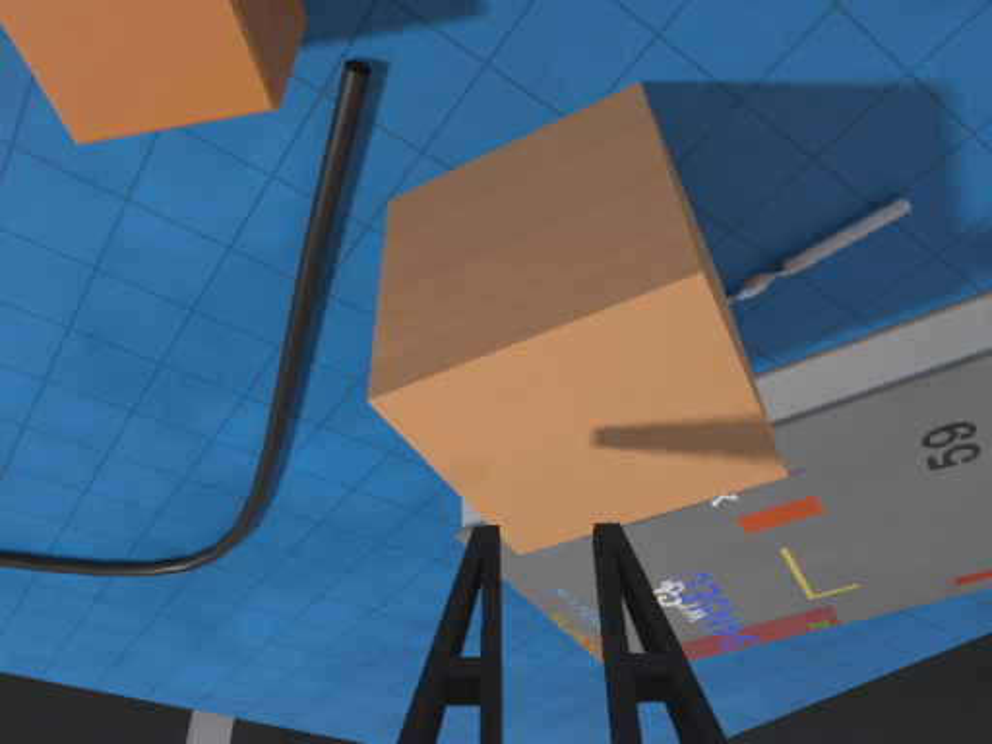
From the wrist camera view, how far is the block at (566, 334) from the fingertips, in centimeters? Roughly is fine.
3 cm
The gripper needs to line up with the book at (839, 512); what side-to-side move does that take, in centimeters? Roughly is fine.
right 9 cm
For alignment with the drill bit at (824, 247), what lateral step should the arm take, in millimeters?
right 66 mm
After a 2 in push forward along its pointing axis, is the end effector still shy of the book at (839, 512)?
yes
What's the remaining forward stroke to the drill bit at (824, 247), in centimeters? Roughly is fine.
8 cm
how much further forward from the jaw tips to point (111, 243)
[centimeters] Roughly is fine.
7 cm
